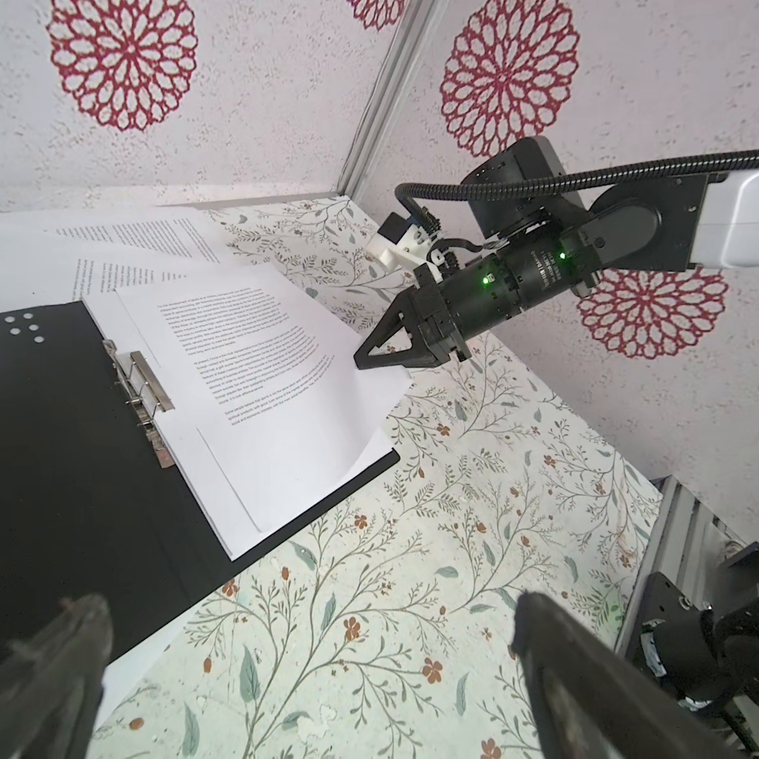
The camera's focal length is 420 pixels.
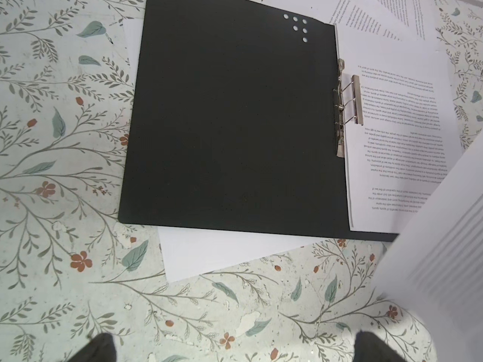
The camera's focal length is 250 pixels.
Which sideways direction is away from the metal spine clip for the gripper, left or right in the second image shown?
left

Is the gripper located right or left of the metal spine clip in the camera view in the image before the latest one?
right

